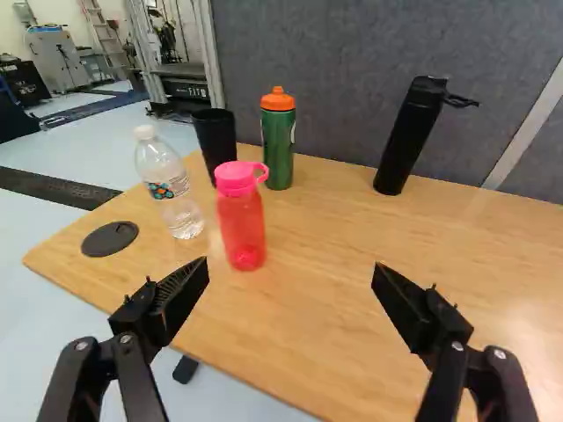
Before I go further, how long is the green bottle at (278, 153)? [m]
Approximately 0.222 m
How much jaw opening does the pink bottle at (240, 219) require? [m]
Approximately 0.062 m
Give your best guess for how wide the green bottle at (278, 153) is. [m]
Approximately 0.072 m
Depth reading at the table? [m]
Approximately 0.271 m
